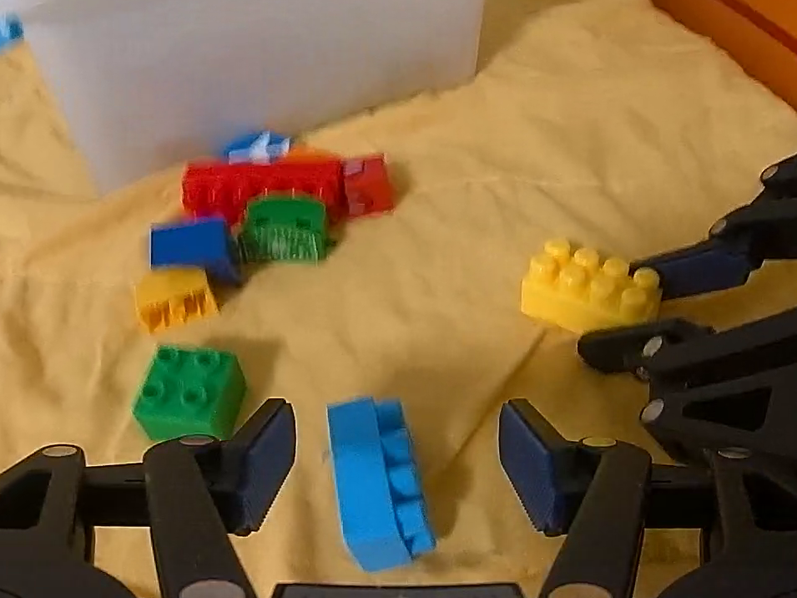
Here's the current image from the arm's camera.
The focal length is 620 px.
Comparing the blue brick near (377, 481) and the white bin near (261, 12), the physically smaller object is the blue brick.
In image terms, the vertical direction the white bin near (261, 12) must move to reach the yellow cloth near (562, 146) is down.
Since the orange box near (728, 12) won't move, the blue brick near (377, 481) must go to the right in the image to meet it.
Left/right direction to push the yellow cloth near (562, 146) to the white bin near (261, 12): left.
